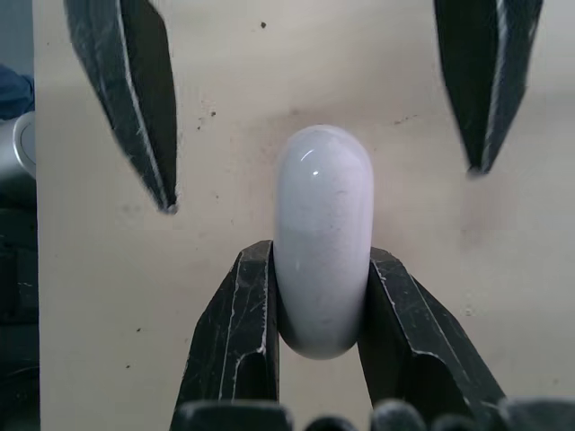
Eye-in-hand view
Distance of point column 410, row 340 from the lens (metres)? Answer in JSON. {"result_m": 0.059}
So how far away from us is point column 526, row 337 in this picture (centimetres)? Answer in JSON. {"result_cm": 12.3}
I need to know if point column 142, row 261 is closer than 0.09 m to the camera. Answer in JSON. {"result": false}
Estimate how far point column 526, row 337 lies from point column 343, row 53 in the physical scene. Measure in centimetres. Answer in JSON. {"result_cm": 13.7}
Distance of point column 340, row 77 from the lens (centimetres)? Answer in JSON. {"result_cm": 15.8}
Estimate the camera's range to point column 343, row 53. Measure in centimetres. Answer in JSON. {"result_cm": 16.1}
